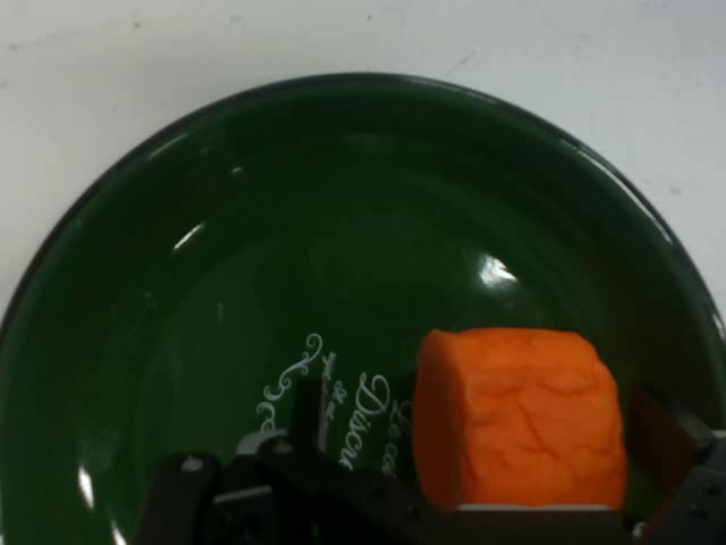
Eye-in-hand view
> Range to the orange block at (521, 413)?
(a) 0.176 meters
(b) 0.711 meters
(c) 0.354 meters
(a)
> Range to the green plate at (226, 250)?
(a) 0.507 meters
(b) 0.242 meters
(b)
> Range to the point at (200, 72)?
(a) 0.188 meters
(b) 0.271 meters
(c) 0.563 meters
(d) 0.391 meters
(b)
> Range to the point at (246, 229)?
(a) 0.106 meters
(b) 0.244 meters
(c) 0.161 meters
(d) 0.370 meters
(b)
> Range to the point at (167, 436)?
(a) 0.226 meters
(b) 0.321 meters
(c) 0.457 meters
(a)
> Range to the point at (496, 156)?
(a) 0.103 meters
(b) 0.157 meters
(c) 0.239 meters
(c)
